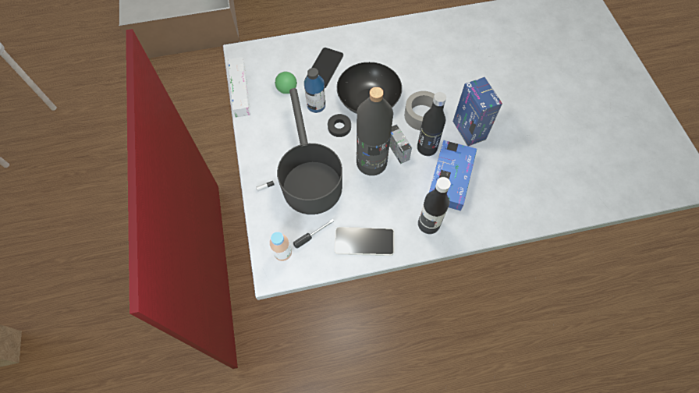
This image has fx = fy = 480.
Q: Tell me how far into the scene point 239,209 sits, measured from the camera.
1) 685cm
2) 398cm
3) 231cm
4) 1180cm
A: 3
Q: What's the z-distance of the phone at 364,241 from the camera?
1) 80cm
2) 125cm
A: 2
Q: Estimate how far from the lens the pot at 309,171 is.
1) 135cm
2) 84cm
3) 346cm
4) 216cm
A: 1
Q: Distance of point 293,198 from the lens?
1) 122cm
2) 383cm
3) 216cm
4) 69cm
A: 1
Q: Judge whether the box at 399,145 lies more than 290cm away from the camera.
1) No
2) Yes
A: 1
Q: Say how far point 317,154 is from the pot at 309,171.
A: 6cm
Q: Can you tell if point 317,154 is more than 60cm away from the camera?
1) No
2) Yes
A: 2
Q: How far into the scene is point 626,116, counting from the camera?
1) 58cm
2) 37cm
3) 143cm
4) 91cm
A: 3
